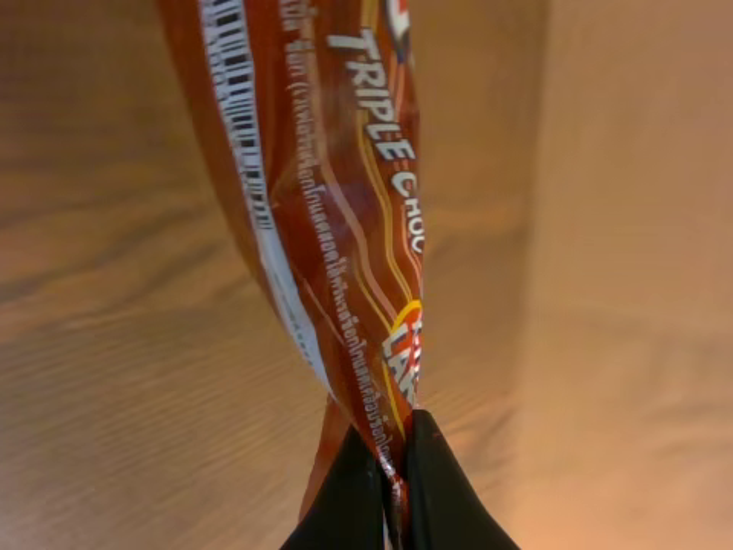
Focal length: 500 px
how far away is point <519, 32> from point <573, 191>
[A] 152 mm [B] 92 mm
A
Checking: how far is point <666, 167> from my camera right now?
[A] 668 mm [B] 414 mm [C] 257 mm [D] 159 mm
B
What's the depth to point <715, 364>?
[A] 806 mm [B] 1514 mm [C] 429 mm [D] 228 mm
C
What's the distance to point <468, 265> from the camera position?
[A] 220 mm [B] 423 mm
B
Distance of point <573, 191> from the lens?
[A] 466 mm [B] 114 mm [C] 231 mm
A
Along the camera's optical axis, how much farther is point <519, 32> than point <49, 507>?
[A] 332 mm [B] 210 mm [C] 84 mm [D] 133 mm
B
